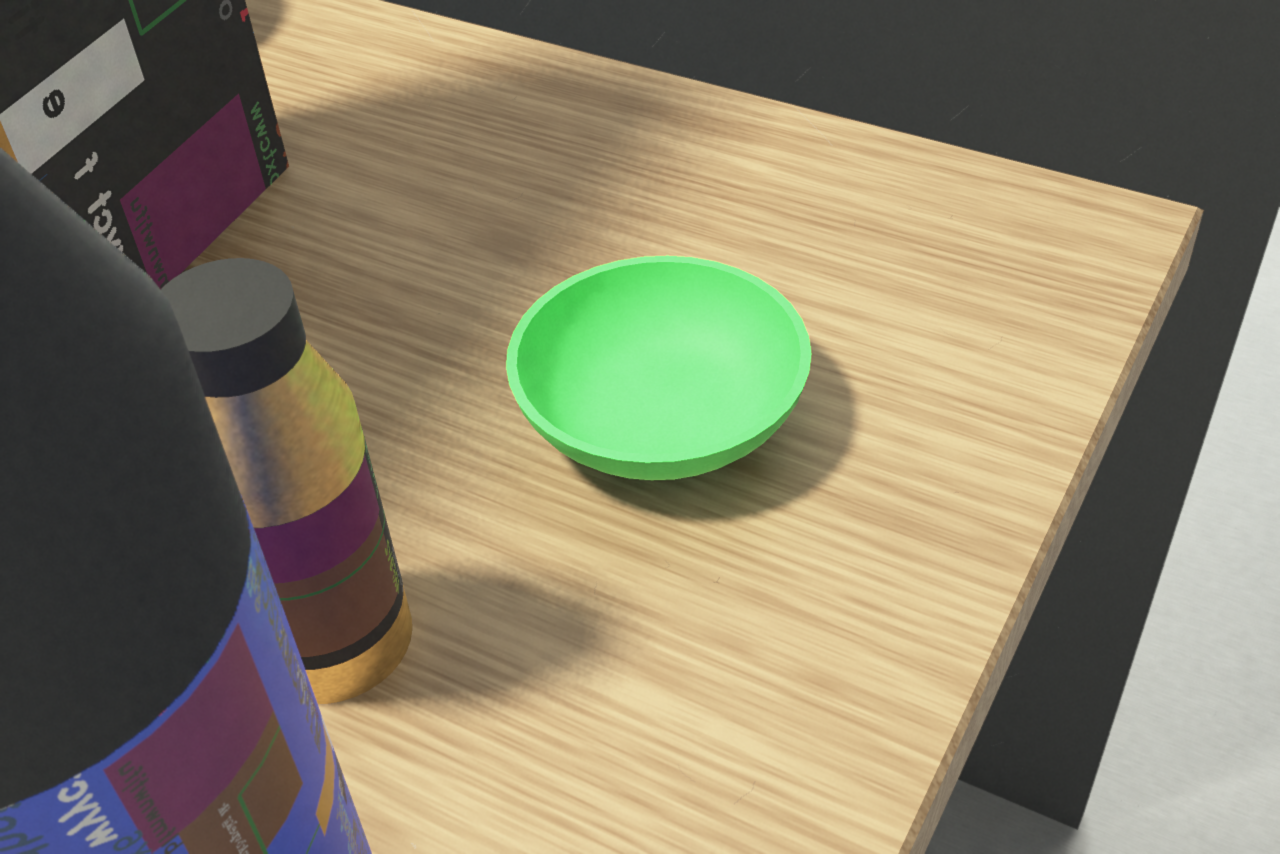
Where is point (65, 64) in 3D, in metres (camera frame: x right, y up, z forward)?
(-0.167, 0.106, 0.426)

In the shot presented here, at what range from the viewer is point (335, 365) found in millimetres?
463

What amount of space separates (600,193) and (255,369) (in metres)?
0.239

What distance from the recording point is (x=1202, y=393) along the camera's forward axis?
0.941 metres

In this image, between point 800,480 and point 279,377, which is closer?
point 279,377

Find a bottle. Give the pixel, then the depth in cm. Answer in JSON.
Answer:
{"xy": [298, 472], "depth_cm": 31.7}

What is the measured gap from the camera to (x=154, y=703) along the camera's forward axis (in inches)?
7.50

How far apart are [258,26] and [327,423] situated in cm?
35.2

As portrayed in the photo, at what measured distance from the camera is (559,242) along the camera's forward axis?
502 mm

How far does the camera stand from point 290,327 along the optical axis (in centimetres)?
30.5

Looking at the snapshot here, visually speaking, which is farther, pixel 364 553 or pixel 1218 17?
pixel 1218 17

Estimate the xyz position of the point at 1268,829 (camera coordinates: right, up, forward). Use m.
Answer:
(0.567, -0.363, 1.317)

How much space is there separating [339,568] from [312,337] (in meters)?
0.150

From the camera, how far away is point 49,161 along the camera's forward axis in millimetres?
430

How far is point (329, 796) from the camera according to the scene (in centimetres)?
24.9

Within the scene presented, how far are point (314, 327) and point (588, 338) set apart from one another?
9.4 centimetres

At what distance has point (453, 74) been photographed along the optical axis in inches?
22.87

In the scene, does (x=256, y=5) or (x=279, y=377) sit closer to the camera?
(x=279, y=377)
